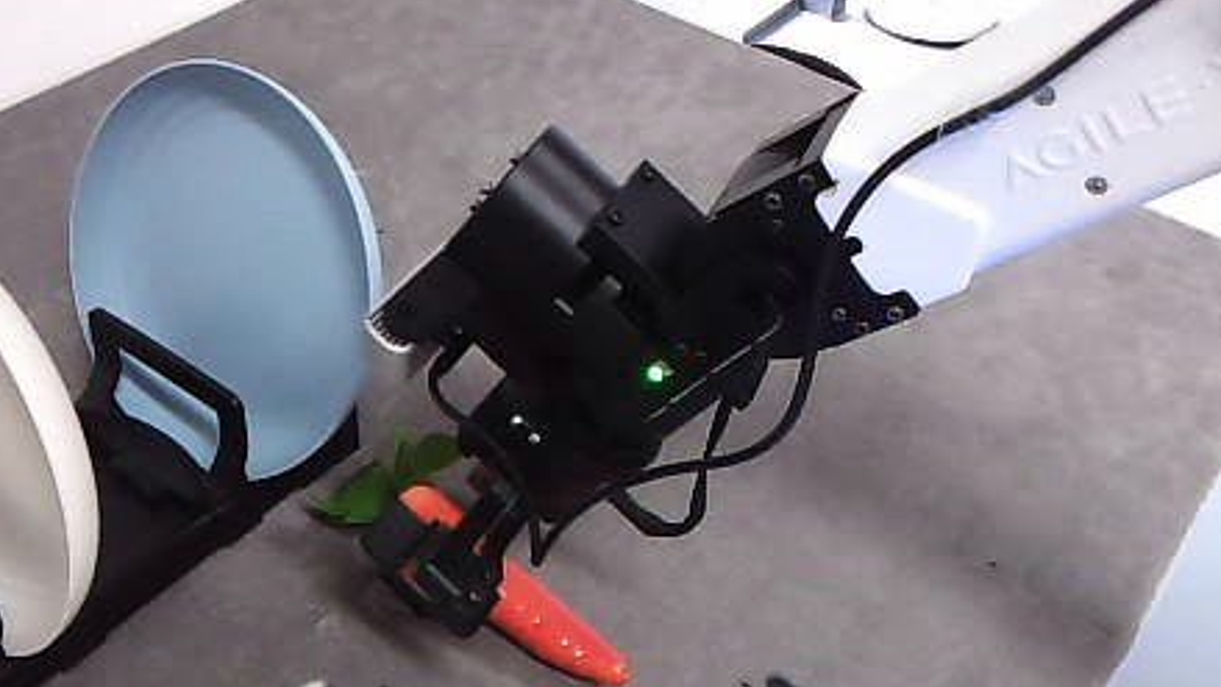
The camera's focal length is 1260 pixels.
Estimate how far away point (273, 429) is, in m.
0.620
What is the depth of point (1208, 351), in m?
0.766
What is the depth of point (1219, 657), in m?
1.655
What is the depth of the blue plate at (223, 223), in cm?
63.9
